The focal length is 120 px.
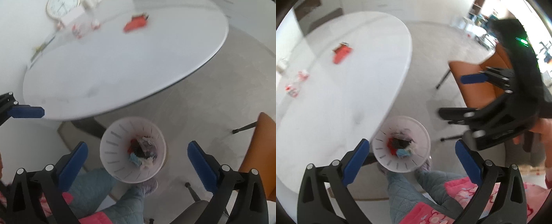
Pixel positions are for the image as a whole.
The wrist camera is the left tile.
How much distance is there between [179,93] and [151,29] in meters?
0.784

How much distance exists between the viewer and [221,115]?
86.3 cm

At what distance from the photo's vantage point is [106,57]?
12.07 inches

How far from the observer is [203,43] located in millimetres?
254

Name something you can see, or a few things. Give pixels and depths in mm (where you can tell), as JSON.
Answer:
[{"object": "round clock", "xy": [63, 4]}, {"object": "white slotted waste basket", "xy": [111, 144], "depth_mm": 514}, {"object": "clear snack wrapper", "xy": [148, 141]}, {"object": "white table", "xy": [127, 67], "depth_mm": 273}, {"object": "red wrapper", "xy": [135, 23], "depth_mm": 318}, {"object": "orange chair", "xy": [265, 156]}]

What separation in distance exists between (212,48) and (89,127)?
478mm

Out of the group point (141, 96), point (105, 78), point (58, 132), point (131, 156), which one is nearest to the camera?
point (141, 96)

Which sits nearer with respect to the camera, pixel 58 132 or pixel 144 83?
pixel 144 83

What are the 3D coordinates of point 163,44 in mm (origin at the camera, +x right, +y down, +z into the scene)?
(68, -176, 278)

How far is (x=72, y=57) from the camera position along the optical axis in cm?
35.9

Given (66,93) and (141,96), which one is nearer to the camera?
(141,96)

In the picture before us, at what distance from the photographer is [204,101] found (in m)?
0.945

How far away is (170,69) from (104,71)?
0.163 metres

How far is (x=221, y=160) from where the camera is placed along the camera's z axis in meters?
0.742

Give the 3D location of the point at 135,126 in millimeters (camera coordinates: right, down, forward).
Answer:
(-9, 66, 546)

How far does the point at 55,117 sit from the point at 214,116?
3.485ft

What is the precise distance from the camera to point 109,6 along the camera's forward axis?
516 millimetres

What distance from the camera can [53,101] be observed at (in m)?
0.302
